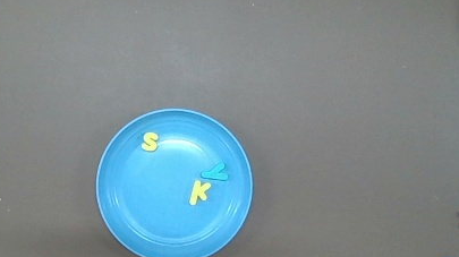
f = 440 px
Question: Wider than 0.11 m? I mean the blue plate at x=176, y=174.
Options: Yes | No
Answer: Yes

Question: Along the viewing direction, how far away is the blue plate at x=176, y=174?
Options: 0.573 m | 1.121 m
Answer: 0.573 m

